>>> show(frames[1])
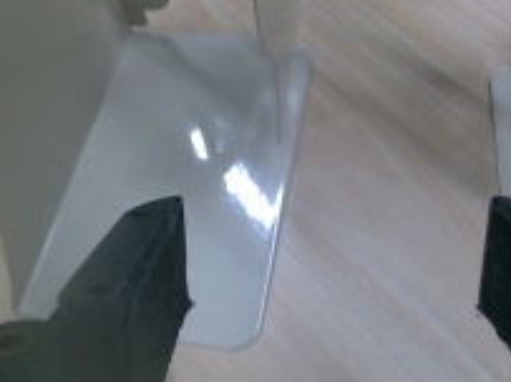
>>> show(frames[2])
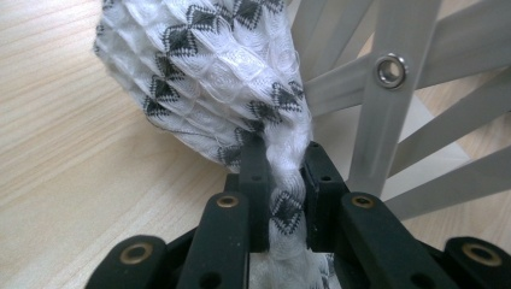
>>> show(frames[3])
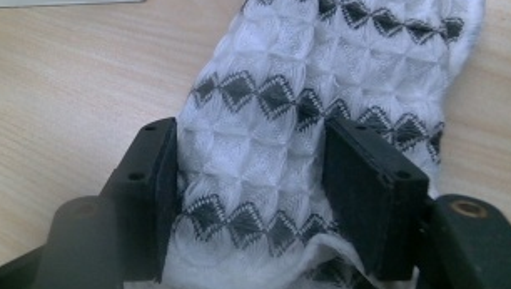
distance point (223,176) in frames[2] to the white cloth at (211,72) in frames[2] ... 0.08 meters
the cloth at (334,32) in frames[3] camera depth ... 0.11 meters
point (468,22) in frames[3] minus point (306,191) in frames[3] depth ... 0.03 meters
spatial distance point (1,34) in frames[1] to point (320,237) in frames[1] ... 0.12 meters
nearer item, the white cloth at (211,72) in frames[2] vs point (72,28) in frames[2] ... the white cloth at (211,72) in frames[2]
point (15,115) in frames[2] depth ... 0.14 meters
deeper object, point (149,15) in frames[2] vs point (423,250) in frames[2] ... point (149,15) in frames[2]
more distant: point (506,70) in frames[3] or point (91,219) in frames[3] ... point (506,70) in frames[3]
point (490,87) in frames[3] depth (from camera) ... 0.14 meters
